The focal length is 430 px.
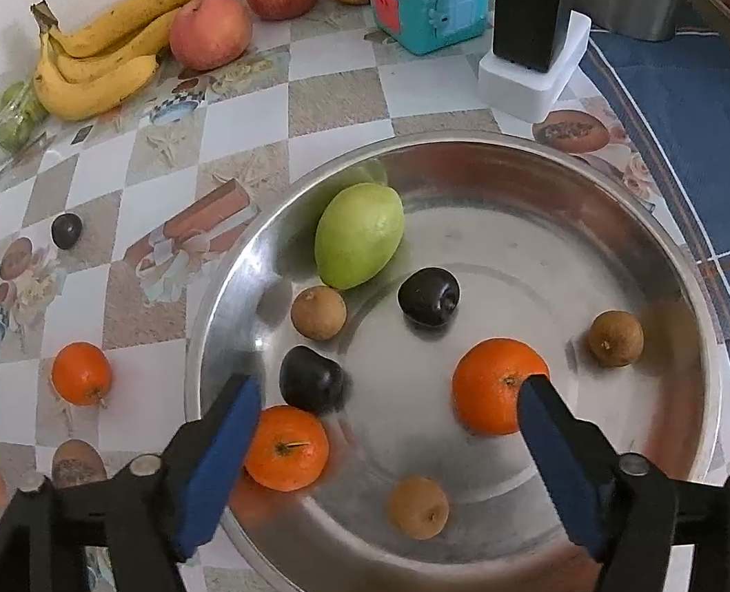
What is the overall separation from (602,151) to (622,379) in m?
0.14

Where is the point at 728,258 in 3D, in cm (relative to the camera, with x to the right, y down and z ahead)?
(21.1, -1.8, 17.8)

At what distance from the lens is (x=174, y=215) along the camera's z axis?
25.0 cm

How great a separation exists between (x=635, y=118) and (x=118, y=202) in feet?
1.21

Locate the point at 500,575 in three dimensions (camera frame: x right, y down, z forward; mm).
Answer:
(56, 120, 145)

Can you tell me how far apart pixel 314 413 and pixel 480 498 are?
8.2 cm

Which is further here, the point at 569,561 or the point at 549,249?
the point at 549,249

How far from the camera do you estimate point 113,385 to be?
213 mm

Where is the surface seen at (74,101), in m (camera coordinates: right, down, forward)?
(-0.278, -0.177, 0.299)

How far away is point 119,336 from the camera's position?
224 mm

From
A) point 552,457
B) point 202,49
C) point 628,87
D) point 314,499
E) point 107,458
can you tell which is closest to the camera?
point 552,457

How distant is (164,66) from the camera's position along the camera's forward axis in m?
0.33

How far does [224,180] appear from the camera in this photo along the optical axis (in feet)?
0.83

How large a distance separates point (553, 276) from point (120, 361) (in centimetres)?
24.2

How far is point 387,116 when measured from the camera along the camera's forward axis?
25.1cm

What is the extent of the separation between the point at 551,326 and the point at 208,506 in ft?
0.55

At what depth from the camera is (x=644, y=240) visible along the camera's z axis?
165 mm

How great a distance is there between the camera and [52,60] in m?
0.30

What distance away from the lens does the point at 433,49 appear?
0.27 m

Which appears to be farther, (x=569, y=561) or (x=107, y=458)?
(x=107, y=458)

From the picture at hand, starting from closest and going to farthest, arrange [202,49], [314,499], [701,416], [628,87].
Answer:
[701,416], [314,499], [628,87], [202,49]

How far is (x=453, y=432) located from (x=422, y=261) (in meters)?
0.09

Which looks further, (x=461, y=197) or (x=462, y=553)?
(x=461, y=197)
